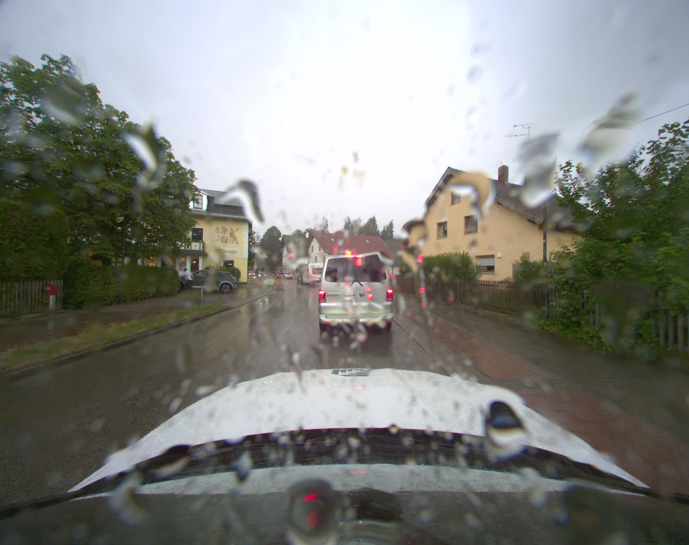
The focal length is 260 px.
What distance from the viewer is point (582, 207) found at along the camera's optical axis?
5.68m

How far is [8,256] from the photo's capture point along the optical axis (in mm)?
7021

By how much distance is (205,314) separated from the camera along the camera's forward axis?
9897 millimetres

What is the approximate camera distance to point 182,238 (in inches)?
501

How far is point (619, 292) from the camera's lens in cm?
464

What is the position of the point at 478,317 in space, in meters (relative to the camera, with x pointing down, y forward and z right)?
(1.38, 7.69, 3.87)

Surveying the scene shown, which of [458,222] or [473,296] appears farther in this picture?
[458,222]

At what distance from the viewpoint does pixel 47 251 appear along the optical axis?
7.92 metres

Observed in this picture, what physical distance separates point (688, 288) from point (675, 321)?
492 mm

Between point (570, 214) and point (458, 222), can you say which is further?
point (458, 222)

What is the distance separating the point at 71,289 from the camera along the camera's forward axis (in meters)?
9.26

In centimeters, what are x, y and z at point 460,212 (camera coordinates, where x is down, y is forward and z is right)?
(-397, 1768, 760)

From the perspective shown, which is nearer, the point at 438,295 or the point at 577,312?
the point at 577,312

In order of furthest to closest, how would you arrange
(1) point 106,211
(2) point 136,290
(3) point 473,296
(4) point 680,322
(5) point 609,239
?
(2) point 136,290, (1) point 106,211, (3) point 473,296, (5) point 609,239, (4) point 680,322

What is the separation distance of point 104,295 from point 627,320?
15.4 m

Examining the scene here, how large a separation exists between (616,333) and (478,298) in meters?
4.58

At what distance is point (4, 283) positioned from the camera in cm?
709

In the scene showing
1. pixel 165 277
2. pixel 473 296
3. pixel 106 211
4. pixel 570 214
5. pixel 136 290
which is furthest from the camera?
pixel 165 277

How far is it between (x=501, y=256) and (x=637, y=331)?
1162cm

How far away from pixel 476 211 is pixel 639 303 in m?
13.4

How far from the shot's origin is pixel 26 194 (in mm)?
9676

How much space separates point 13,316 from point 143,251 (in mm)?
4710

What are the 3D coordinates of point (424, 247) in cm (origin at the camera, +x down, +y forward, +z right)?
(-186, 2098, 612)
